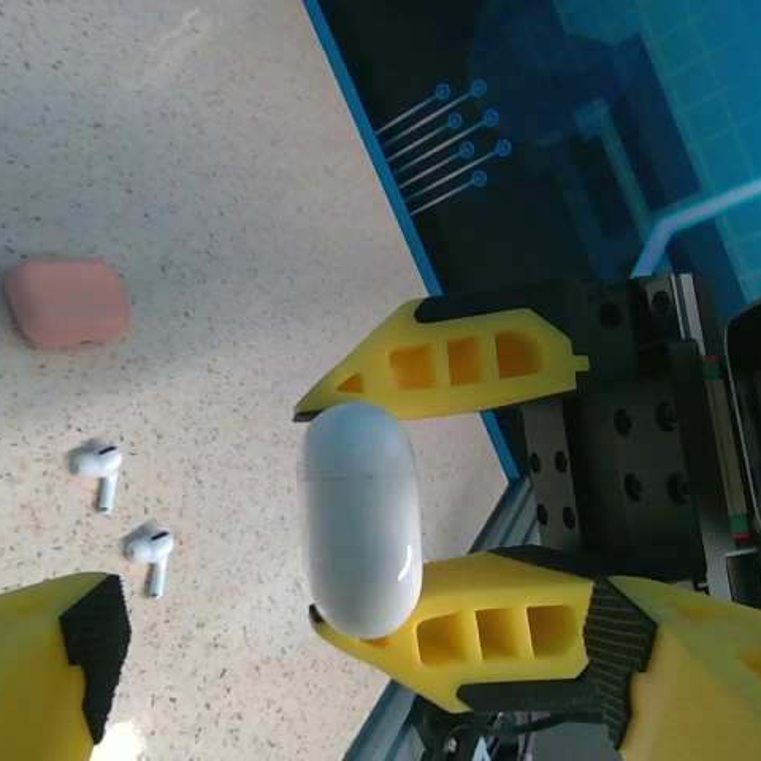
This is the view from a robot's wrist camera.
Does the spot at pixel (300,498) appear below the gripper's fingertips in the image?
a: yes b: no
b
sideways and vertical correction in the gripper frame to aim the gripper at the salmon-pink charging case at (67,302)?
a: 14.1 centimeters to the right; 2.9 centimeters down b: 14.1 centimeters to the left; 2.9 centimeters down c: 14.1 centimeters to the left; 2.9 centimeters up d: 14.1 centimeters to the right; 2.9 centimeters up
b
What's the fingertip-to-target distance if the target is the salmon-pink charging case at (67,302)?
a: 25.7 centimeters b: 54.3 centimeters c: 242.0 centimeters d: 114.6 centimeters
a
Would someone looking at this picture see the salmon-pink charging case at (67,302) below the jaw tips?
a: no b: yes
a
